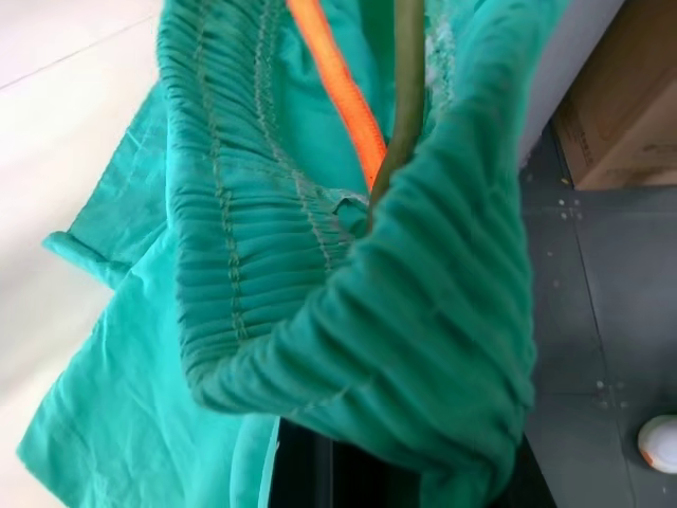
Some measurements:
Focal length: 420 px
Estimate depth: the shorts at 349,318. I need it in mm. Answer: 65 mm or so.
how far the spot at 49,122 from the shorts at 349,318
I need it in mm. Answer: ~365 mm
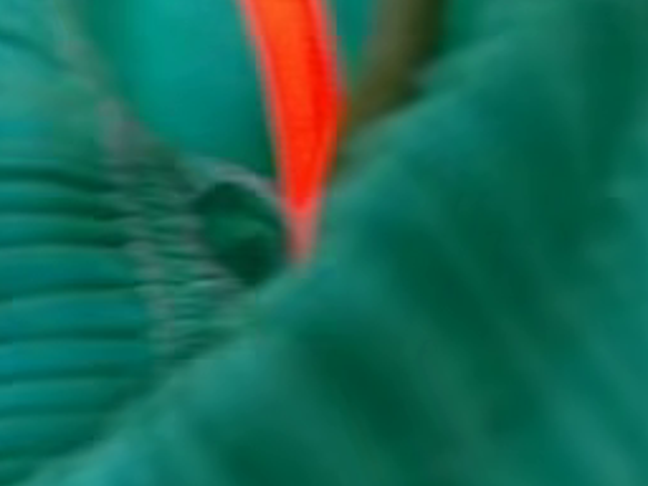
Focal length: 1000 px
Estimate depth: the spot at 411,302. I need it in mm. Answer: 77 mm or so.
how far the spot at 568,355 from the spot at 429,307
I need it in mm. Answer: ~12 mm
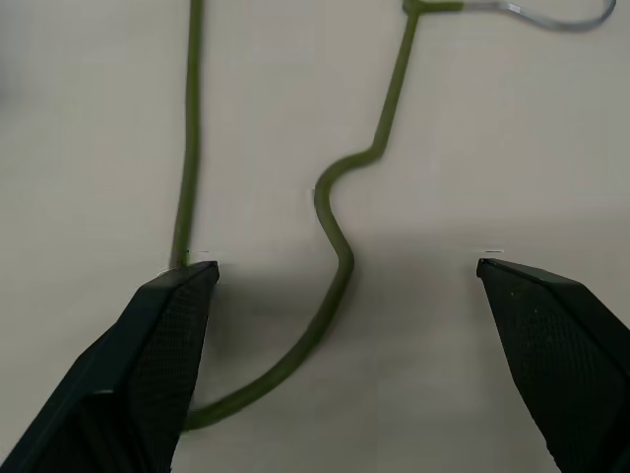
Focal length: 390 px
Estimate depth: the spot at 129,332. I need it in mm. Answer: 63 mm or so.
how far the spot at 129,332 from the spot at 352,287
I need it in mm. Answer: ~61 mm
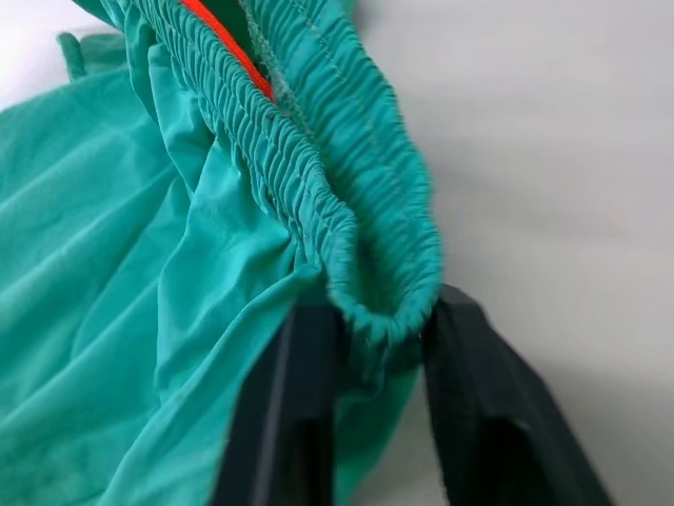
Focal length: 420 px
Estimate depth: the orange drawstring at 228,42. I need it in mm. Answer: 132 mm or so.
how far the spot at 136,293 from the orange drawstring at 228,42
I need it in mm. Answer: ~93 mm
